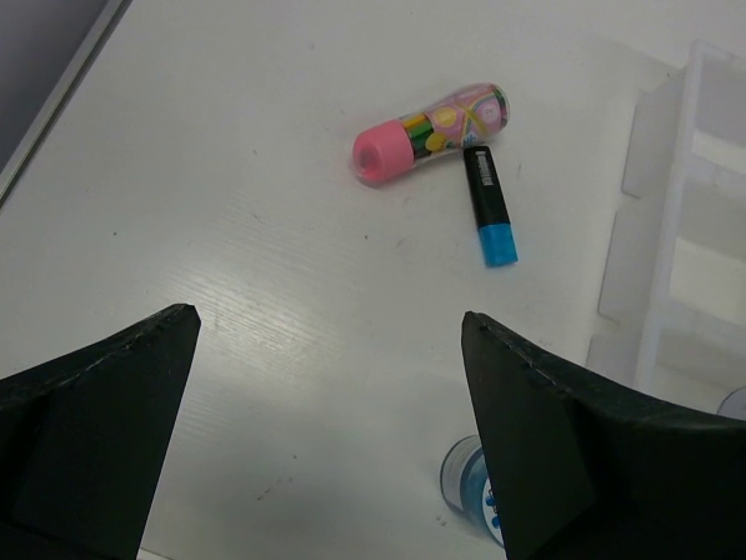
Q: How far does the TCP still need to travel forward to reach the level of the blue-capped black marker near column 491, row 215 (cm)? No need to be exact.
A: Around 21cm.
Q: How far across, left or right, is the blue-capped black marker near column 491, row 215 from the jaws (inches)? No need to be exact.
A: 5in right.
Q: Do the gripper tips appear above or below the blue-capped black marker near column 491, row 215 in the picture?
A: Below.
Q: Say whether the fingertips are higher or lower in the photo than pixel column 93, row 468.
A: Higher.
